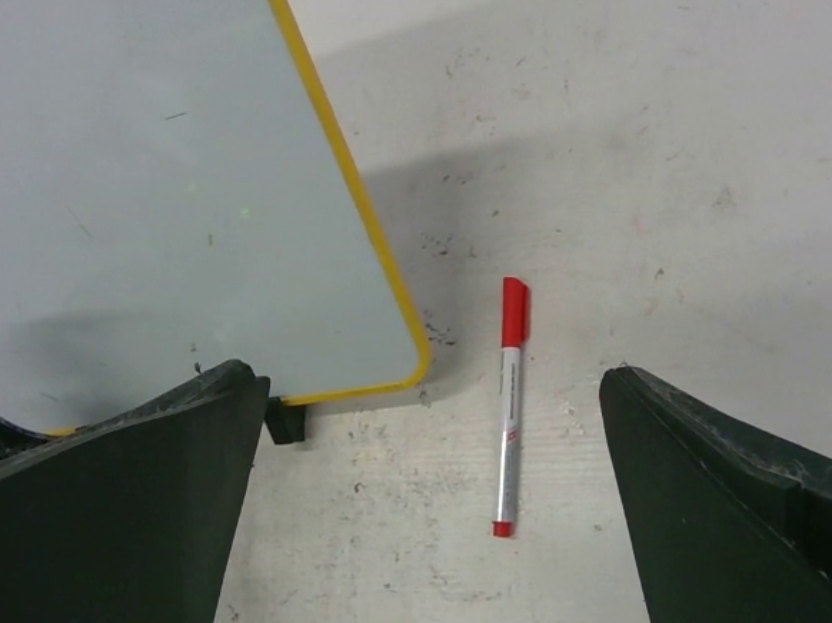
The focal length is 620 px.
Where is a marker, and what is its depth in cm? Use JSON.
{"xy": [516, 296], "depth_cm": 35.6}
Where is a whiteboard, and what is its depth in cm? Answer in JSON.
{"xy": [100, 175], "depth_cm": 29.3}
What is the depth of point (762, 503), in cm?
7.5
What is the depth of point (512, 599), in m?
0.31
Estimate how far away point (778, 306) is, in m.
0.31
